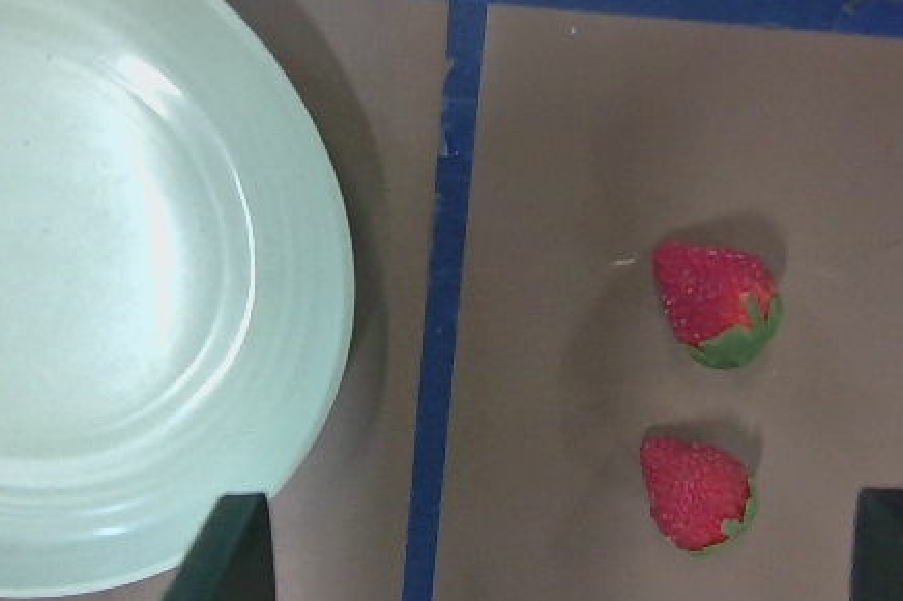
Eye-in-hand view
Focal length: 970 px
Input: how far up or down should you move the gripper, in its own frame, to line up on the plate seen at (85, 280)? In millimeters, please. A rough figure will do.
Output: 16 mm up.
Input: Need to know: does aligning with the plate require a leftward move of the jaws? Reply YES or NO.
Output: YES.
Input: Depth estimate for the plate, please. In millimeters, please. A rough figure will do.
Output: ~265 mm.
